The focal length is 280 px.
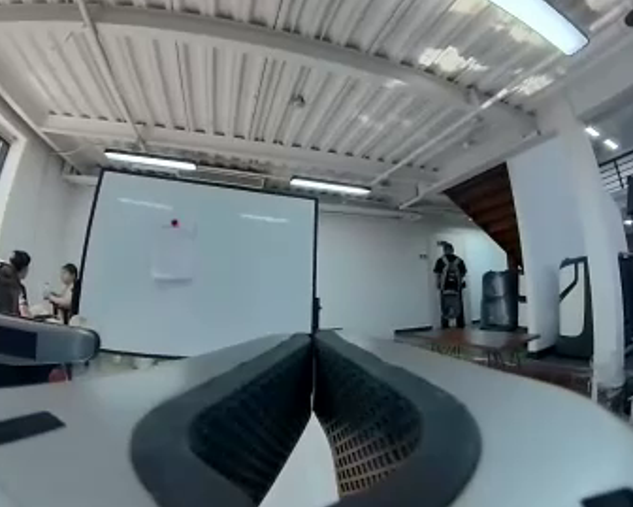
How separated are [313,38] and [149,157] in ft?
8.697

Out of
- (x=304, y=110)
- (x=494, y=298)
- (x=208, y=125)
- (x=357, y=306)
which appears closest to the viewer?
(x=304, y=110)

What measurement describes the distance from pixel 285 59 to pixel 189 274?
1556mm

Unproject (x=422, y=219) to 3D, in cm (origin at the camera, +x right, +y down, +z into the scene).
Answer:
(208.3, -61.6, 531.4)

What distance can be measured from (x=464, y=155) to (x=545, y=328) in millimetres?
2388

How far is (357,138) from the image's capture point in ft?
10.445

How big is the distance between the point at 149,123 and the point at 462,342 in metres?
3.969

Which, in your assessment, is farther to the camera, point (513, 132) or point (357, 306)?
point (357, 306)

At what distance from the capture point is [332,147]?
3.436m

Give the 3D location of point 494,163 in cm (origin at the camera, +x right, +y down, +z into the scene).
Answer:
(226.1, -105.6, 308.3)

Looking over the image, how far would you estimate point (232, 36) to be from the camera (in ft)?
4.879

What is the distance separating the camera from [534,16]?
0.974 m

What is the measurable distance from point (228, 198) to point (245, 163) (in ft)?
8.961

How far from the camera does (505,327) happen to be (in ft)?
12.487

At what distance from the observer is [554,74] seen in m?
1.745

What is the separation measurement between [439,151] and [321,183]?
1.679 m

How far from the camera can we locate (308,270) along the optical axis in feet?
5.300

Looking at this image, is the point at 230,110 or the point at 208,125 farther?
the point at 208,125

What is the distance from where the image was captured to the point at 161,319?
130.2cm

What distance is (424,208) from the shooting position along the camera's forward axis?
5000 mm

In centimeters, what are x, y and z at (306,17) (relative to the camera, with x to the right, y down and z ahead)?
(-7.4, -157.7, 149.3)

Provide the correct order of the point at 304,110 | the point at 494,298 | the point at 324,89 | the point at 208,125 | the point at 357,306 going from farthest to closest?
the point at 357,306 → the point at 494,298 → the point at 208,125 → the point at 304,110 → the point at 324,89
